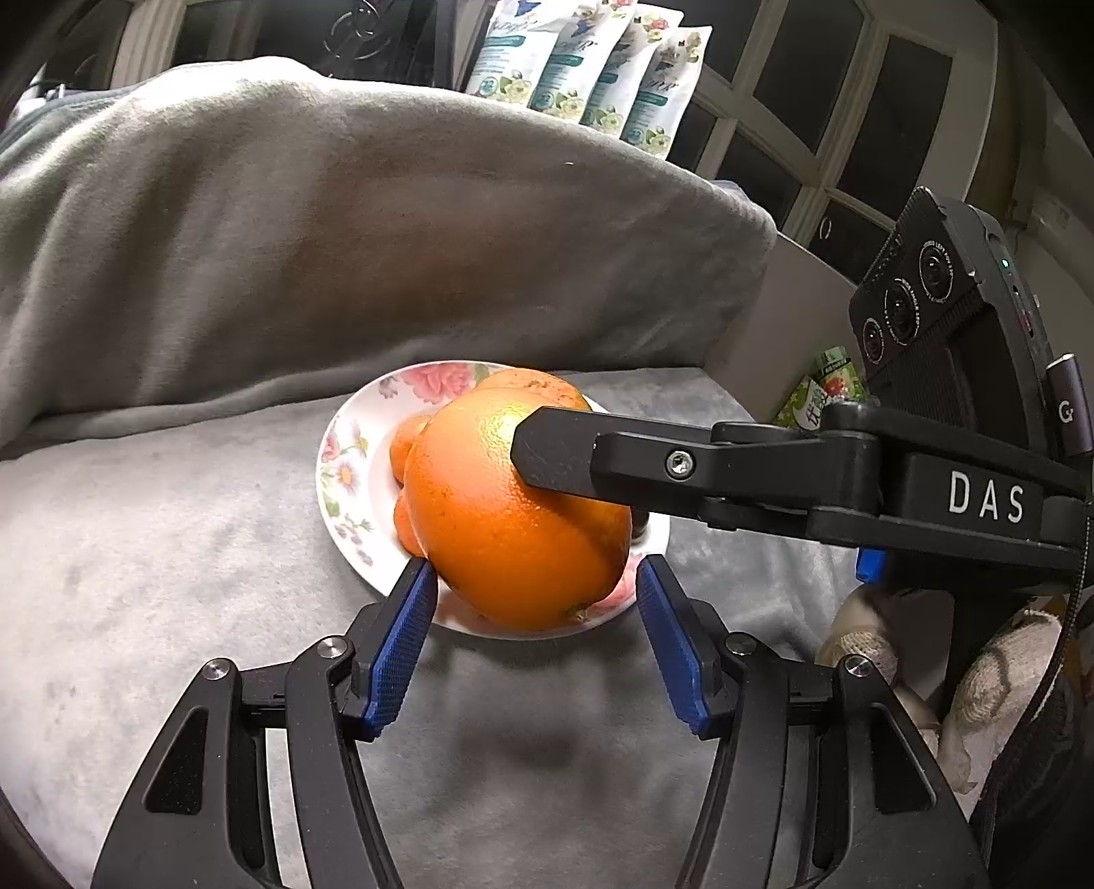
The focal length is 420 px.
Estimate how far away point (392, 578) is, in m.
0.150
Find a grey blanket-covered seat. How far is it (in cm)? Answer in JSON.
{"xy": [225, 245], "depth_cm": 15.2}
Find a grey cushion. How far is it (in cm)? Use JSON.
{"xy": [530, 764], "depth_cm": 13.1}
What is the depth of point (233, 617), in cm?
13.4
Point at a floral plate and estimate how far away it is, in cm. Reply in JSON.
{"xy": [355, 483], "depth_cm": 18.2}
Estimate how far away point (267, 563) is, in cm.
15.8
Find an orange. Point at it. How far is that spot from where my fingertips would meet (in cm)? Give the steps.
Where the fingertips would meet: at (538, 564), depth: about 13.1 cm
Orange: at (530, 556), depth: about 9.7 cm
Ahead = object depth - fingertip depth = 9.7 - 13.1 = -3.4 cm
Right of the fingertips: about -0.2 cm
Down from the fingertips: about -1.1 cm
Total distance = sqrt(ahead^2 + right^2 + down^2) = sqrt((-3.4)^2 + (-0.2)^2 + (-1.1)^2) = 3.6 cm
